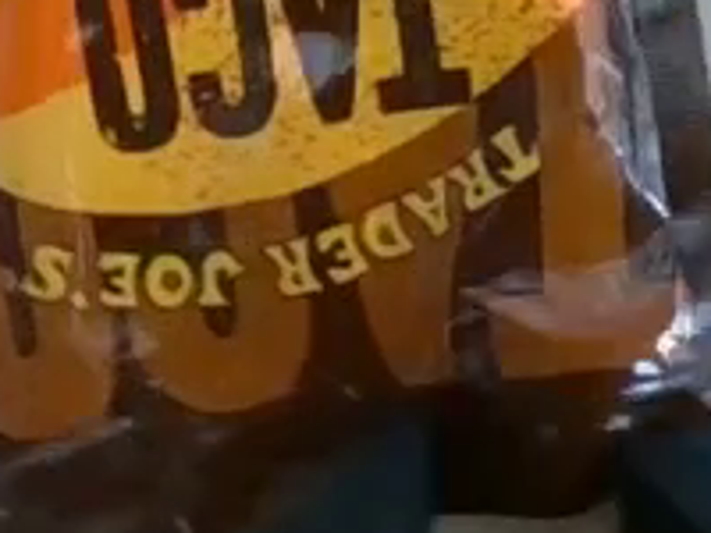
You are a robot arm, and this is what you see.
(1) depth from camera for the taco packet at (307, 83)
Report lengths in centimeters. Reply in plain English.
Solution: The taco packet at (307, 83) appears at a camera distance of 8.9 cm.
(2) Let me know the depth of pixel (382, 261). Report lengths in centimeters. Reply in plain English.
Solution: The depth of pixel (382, 261) is 8.9 cm.
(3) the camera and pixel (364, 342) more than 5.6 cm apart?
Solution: Yes.
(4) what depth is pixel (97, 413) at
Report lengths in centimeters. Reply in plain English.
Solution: The camera is separated from pixel (97, 413) by 9.1 cm.
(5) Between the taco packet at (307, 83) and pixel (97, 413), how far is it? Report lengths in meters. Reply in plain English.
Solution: The Euclidean distance from pixel (97, 413) to the taco packet at (307, 83) measures 0.031 m.
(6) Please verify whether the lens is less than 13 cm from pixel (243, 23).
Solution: Yes.
